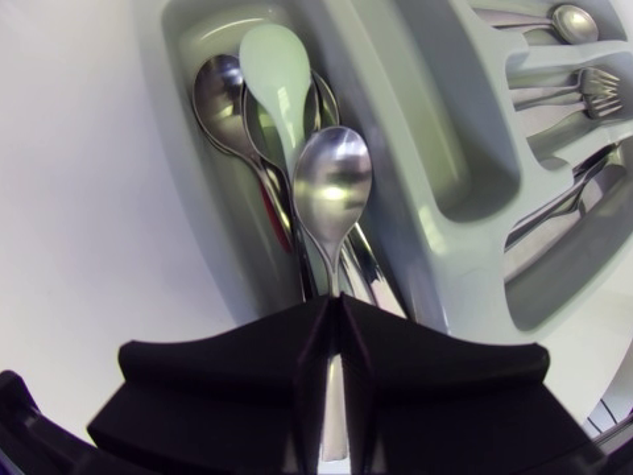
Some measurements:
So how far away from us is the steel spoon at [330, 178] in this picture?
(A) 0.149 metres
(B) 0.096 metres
B
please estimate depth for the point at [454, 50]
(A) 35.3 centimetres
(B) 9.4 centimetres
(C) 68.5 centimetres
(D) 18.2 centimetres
B
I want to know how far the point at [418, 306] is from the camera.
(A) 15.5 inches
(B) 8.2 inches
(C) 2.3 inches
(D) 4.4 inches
D
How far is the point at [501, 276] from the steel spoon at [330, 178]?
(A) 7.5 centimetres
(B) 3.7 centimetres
A
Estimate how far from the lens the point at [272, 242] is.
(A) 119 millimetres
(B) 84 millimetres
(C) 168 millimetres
A
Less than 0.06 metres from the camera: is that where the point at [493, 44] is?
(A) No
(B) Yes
A
